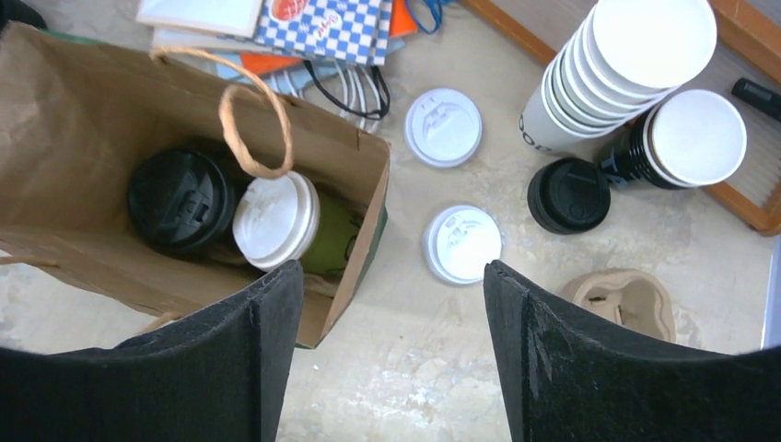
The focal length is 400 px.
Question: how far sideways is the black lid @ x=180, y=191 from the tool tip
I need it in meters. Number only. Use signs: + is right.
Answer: -0.177

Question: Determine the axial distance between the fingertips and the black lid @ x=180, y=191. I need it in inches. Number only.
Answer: 5.7

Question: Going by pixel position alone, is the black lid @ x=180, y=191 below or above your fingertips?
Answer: above

